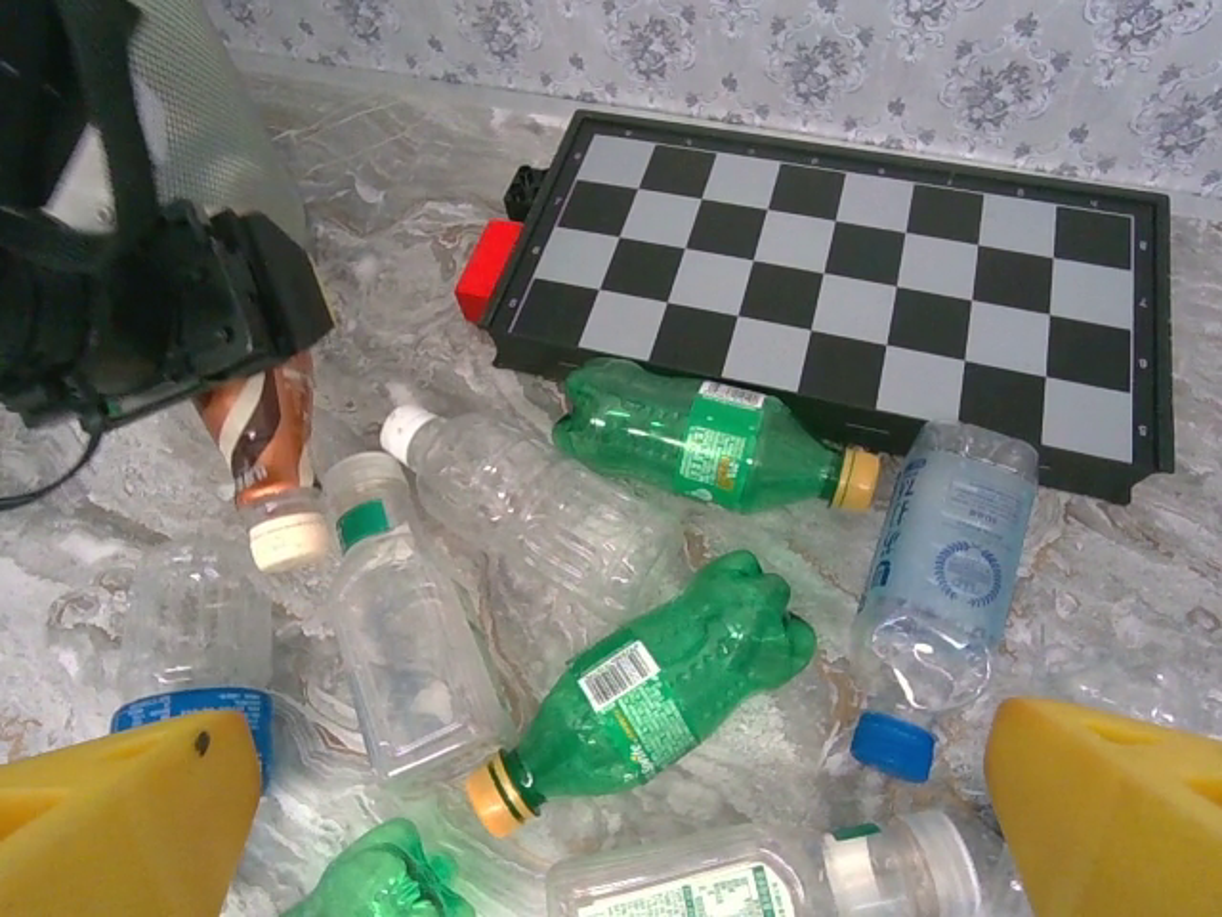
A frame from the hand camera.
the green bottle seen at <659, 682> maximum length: 15.9 cm.
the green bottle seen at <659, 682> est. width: 5.8 cm.
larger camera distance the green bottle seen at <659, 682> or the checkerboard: The checkerboard.
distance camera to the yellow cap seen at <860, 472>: 35.5 cm.
